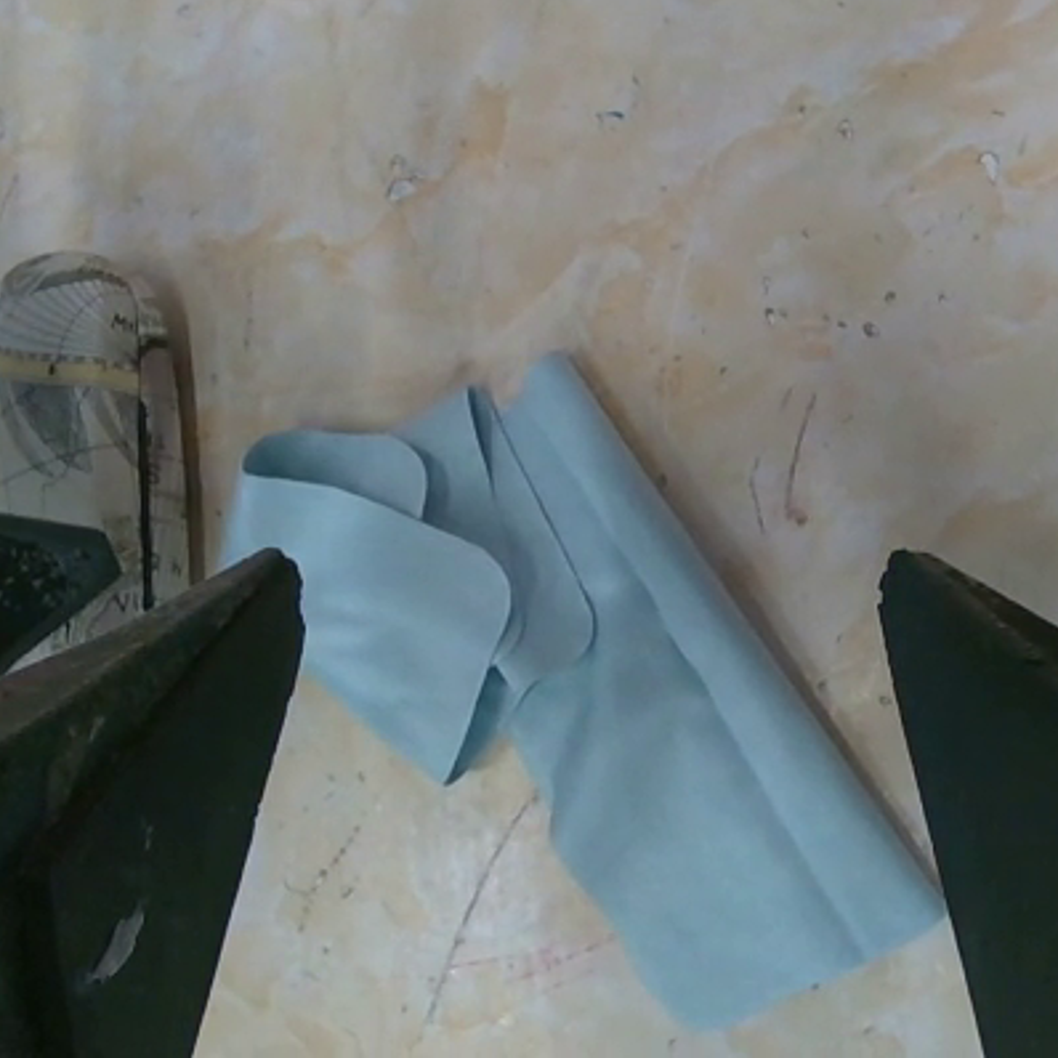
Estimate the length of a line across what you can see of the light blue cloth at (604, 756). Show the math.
True size ≈ 14.4 cm
Edges: (382, 438), (774, 1000)
Apparent size = √((774 − 382)² + (1000 − 438)²) = 685 px
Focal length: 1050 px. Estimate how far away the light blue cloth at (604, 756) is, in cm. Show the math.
Depth = focal length × true size ÷ apparent size = 1050 × 14.4 ÷ 685 = 22.1 cm
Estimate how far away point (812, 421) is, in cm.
21.5
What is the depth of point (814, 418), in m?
0.21
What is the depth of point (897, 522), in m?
0.21
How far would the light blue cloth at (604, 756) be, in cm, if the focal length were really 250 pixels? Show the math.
Depth = focal length × true size ÷ apparent size = 250 × 14.4 ÷ 685 = 5.3 cm
